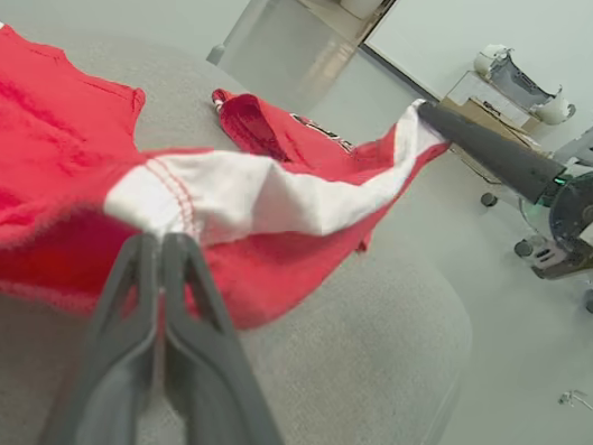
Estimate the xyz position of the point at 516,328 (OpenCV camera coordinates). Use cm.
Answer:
(66.6, 33.4, 194.3)

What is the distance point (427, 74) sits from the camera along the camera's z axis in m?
4.007

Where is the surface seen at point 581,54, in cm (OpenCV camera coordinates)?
(156.8, -95.4, 357.8)

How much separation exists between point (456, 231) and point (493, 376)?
0.831 m

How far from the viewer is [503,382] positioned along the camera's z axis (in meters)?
1.600

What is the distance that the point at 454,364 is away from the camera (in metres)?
0.517

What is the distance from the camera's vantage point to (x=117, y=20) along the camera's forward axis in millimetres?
985

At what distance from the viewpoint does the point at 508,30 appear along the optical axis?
3727mm

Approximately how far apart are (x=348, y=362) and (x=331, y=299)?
52 millimetres

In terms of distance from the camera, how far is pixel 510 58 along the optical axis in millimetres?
3706

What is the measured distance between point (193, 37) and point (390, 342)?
3.152 ft

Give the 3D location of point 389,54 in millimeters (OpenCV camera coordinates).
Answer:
(623, -1172, 4106)

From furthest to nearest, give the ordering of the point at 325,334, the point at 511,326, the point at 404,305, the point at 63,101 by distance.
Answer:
the point at 511,326 → the point at 404,305 → the point at 325,334 → the point at 63,101

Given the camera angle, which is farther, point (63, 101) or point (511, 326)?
point (511, 326)

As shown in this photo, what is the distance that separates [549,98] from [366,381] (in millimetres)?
3661

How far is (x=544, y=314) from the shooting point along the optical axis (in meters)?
2.200

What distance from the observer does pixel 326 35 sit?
4.171 m

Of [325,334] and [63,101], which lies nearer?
[63,101]

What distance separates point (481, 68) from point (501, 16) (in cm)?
32.7

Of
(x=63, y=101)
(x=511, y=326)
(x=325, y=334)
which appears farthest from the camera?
(x=511, y=326)

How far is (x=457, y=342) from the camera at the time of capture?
1.836ft

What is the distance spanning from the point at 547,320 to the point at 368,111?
1.466 metres

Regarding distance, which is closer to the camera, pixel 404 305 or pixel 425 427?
pixel 425 427
